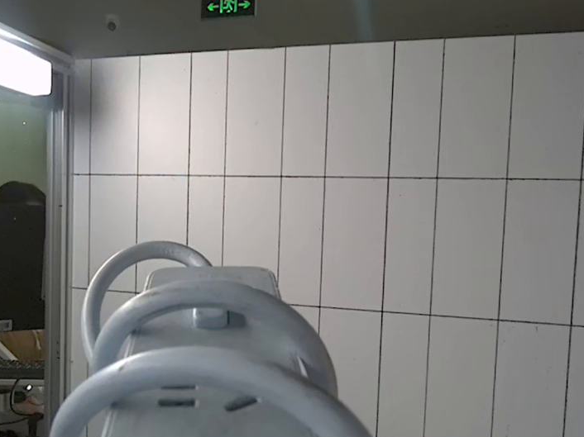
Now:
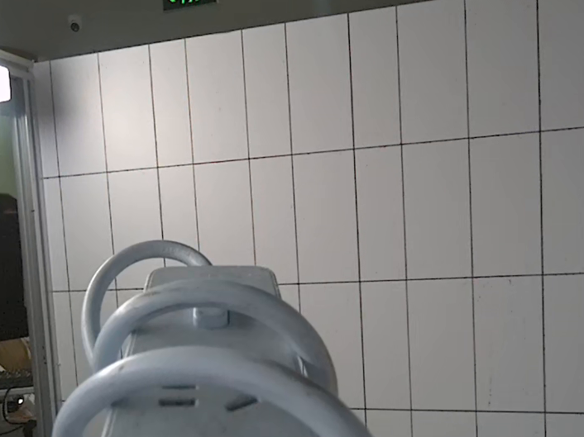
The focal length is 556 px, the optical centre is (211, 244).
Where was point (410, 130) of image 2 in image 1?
[447, 165]
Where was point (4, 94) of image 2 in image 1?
[45, 88]
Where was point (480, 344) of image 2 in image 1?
[499, 388]
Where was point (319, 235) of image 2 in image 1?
[345, 260]
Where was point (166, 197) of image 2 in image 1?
[194, 206]
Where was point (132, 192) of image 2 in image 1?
[161, 197]
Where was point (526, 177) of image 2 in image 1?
[562, 224]
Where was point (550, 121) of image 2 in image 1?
out of view
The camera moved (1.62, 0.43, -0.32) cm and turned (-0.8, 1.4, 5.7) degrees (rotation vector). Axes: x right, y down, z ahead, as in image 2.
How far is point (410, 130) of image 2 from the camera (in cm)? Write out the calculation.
Same point in image 1: (447, 165)
Lens distortion: small, but non-square pixels can throw off triangulation
Estimated depth ≈ 70.9 cm
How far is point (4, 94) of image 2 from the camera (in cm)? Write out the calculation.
Same point in image 1: (45, 88)
Lens distortion: small, but non-square pixels can throw off triangulation
Estimated depth ≈ 73.2 cm
